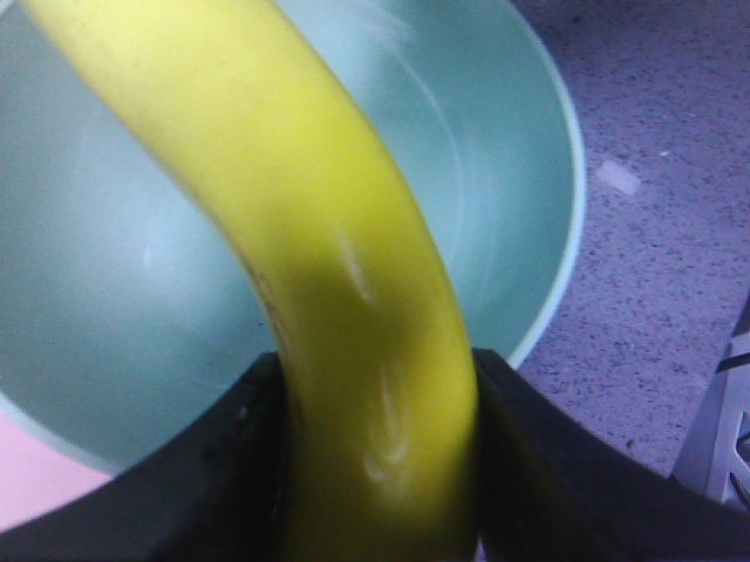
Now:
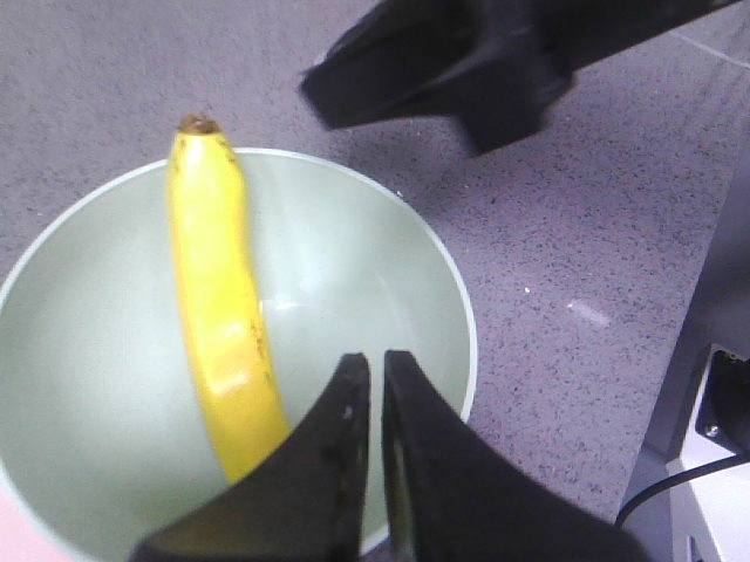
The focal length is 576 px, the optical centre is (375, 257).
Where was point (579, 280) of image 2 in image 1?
[677, 122]
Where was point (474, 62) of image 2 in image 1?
moved
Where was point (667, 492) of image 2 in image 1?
[728, 371]
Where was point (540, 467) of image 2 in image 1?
[616, 344]
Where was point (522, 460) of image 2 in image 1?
[594, 334]
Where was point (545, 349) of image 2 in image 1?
[630, 206]
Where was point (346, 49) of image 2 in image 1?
moved
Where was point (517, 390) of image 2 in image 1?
[593, 254]
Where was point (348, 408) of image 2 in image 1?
on the gripper
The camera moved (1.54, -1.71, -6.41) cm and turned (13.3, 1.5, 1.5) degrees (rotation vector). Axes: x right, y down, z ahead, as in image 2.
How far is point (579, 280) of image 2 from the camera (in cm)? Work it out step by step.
In image 1: (677, 122)
Lens distortion: small
Without the rotation = (677, 122) rotated by (-13.3, -1.5, -1.5) degrees = (648, 252)
Disparity in x = 648 − 579 = 69 px
Pixels from centre = 648 − 375 = 273 px
Depth = (focal length × move right − pixels from centre × move ahead) / disparity = (576 × 1.54 − 273 × (-6.41)) / 69 = (887.04 − (-1749.93)) / 69 = 2636.97 / 69 = 38.2 cm
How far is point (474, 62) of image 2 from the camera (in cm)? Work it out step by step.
In image 1: it moved, so can't triangulate
Estimated depth ≈ 16.9 cm
